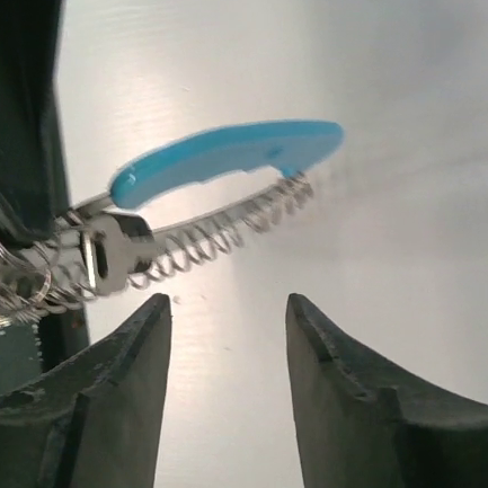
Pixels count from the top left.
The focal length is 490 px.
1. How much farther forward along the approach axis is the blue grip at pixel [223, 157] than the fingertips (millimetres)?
About 40 mm.
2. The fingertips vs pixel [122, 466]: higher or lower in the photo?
Higher.
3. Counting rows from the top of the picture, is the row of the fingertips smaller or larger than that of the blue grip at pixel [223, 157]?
Larger.
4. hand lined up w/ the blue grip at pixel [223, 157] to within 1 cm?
no
